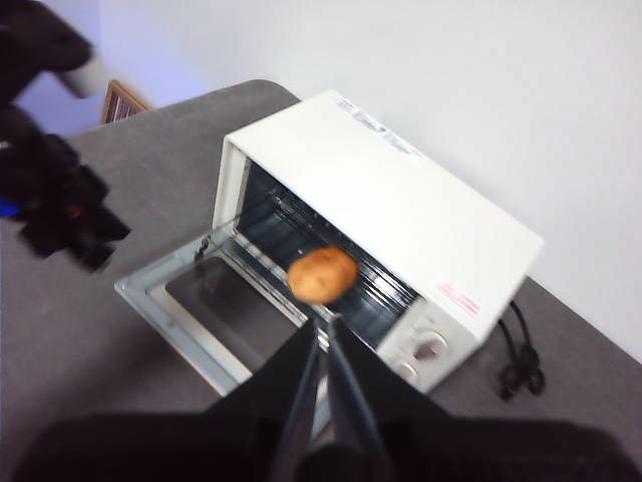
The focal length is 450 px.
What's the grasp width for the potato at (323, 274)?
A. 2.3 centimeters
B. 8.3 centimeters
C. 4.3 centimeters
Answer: B. 8.3 centimeters
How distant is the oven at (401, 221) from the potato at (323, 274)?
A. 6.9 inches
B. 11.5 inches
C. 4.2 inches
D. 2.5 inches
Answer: C. 4.2 inches
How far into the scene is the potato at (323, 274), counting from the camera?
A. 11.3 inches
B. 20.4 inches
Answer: B. 20.4 inches
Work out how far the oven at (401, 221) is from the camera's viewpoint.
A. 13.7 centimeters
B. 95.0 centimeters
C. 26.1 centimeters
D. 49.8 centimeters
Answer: D. 49.8 centimeters
